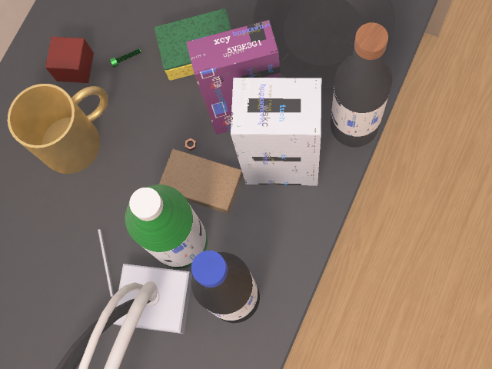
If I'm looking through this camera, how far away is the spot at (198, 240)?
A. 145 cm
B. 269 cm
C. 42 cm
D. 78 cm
D
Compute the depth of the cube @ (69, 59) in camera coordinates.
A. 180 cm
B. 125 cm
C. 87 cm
C
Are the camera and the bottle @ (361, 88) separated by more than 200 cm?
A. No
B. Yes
A
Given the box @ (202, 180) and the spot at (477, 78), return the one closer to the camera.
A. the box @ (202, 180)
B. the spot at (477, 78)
A
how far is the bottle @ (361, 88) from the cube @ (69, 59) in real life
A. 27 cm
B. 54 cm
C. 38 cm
C
